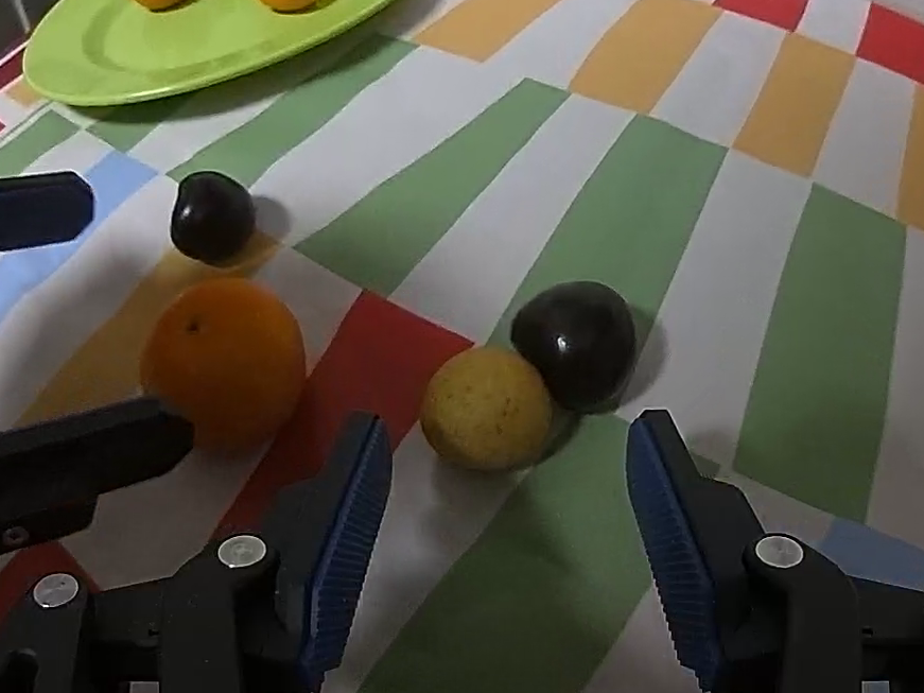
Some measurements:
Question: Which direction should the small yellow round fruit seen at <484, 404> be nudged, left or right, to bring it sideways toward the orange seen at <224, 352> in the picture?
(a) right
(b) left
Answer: (b)

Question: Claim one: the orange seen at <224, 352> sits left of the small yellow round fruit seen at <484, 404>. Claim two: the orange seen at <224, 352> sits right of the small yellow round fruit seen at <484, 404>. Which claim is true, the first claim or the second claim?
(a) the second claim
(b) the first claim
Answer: (b)

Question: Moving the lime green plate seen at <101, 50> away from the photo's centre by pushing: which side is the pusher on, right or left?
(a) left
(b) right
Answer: (b)

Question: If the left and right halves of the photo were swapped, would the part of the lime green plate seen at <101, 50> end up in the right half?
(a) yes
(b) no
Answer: (a)

